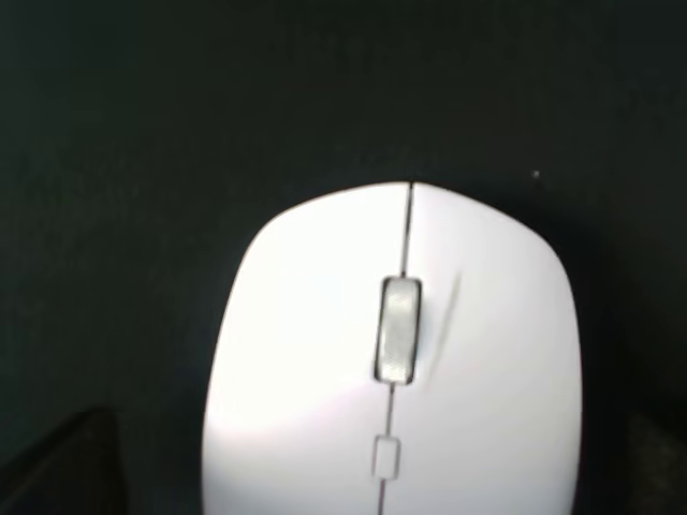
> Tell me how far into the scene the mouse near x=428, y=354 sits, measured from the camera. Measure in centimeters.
Close to 11.1 centimeters.
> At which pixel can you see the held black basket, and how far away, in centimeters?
I don't see any held black basket in this image.
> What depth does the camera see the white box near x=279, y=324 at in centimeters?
I don't see any white box in this image.
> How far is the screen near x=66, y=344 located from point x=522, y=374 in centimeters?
This photo doesn't show any screen.
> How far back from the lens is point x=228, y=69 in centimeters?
About 13.0 centimeters from the camera.
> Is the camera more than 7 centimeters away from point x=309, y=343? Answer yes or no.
yes
